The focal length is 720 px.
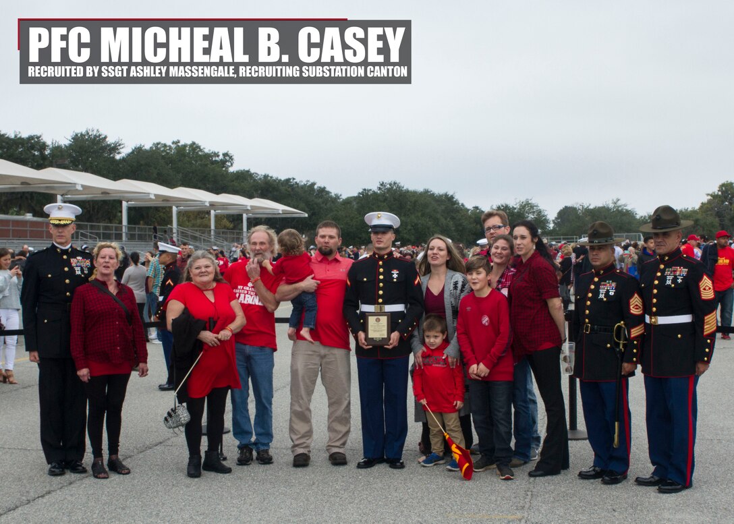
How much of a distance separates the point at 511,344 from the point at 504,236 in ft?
3.14

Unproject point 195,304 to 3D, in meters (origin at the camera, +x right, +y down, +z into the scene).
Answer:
(-1.39, 0.34, 5.85)

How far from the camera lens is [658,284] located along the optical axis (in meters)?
5.34

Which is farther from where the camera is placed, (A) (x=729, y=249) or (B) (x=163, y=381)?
(A) (x=729, y=249)

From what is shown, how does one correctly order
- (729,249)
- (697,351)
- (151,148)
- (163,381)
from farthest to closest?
(151,148)
(729,249)
(163,381)
(697,351)

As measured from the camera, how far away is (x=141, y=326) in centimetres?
604

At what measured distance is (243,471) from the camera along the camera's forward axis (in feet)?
19.5

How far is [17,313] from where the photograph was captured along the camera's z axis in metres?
10.5

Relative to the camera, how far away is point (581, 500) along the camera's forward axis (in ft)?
16.6

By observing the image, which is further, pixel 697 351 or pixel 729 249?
pixel 729 249

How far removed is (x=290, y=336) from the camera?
6184 mm

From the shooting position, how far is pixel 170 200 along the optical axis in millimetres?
35969

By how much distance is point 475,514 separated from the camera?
15.8 feet

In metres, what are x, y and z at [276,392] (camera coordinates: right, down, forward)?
(-1.15, 1.66, 9.22)

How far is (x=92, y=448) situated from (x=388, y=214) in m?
3.26

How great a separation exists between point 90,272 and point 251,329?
1.45 m

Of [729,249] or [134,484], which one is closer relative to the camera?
[134,484]

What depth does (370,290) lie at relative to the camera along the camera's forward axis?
610cm

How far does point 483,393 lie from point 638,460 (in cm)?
146

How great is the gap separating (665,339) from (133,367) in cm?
423

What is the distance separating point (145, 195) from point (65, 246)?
88.6 ft

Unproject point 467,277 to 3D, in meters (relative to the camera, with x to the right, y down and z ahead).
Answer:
(0.81, 0.13, 5.86)

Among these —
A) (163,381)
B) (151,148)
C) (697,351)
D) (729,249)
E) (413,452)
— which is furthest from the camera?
(151,148)
